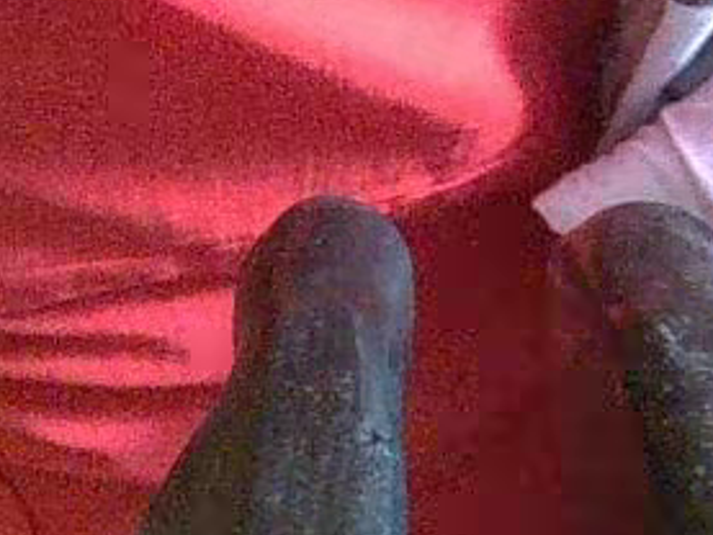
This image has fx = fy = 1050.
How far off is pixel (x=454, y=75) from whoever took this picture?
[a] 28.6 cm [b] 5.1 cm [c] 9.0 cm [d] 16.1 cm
[a] 28.6 cm

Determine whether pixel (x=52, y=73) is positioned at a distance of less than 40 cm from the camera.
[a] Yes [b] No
[a] Yes

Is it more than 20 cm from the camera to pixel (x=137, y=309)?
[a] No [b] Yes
[b] Yes

